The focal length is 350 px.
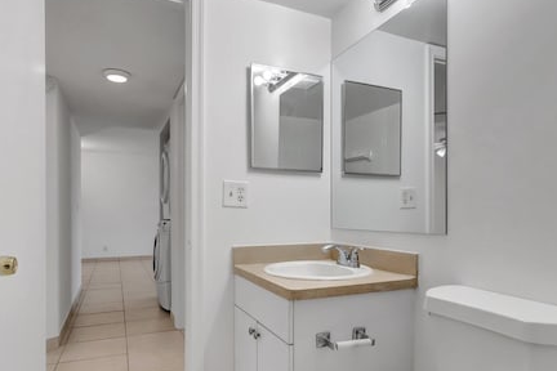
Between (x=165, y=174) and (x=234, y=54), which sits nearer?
(x=234, y=54)

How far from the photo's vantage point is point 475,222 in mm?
1149

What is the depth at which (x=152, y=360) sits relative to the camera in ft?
7.95

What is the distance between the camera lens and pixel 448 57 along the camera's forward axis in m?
1.30

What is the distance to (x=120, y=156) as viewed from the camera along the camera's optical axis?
683 centimetres

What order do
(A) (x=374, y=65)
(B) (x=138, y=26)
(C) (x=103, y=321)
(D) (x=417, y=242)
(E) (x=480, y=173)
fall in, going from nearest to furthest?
(E) (x=480, y=173)
(D) (x=417, y=242)
(A) (x=374, y=65)
(B) (x=138, y=26)
(C) (x=103, y=321)

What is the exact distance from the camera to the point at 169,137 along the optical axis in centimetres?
365

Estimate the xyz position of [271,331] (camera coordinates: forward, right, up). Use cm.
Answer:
(124, -2, -53)

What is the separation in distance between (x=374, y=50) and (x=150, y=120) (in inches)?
132

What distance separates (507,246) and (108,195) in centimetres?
686

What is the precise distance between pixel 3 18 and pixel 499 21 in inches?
54.0

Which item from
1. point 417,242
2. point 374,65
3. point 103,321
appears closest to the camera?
point 417,242

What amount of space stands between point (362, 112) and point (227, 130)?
655 millimetres

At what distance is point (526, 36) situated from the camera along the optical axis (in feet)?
3.42

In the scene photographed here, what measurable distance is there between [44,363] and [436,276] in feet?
4.75

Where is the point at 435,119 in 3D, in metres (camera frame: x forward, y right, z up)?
(1.34, 0.59, 0.24)

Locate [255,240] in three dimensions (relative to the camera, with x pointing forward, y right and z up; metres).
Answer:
(1.73, -0.11, -0.27)

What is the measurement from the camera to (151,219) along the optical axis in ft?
23.1

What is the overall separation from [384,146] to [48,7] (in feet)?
6.13

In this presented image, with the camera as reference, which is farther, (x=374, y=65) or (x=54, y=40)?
(x=54, y=40)

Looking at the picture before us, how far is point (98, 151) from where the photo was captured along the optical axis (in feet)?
21.8

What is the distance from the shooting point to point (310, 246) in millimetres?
1826

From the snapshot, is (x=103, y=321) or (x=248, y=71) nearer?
(x=248, y=71)
